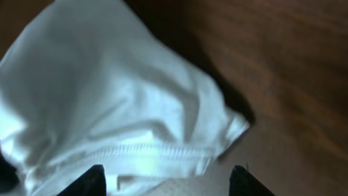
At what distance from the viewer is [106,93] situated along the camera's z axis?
22.2 centimetres

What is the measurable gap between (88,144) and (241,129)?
0.423 ft

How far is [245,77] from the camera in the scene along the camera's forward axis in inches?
8.03

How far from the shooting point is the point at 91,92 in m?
0.23

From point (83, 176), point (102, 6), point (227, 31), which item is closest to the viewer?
point (83, 176)

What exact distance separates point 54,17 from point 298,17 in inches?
8.36

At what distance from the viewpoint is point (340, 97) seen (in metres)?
0.18

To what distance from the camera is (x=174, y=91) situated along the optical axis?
20.6 cm

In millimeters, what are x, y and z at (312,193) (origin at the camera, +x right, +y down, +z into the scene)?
(94, 65, 178)

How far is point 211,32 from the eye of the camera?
22.0 centimetres

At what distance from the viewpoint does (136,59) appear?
221 millimetres

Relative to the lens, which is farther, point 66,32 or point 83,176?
point 66,32

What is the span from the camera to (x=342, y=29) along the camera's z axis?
18.4cm

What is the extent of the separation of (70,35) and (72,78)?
4.0 cm

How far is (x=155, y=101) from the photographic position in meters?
0.21

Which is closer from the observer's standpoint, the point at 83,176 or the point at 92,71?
the point at 83,176

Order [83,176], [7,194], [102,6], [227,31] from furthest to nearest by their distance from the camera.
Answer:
[102,6] > [227,31] > [7,194] > [83,176]

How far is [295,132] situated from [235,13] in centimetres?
10.5

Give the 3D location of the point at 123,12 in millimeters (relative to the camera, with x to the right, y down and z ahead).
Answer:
(-46, -79, 236)

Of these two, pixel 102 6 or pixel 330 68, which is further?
pixel 102 6

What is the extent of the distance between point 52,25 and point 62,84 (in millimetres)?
56

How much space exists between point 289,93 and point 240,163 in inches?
2.52

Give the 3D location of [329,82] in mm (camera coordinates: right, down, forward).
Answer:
(110, -11, 183)
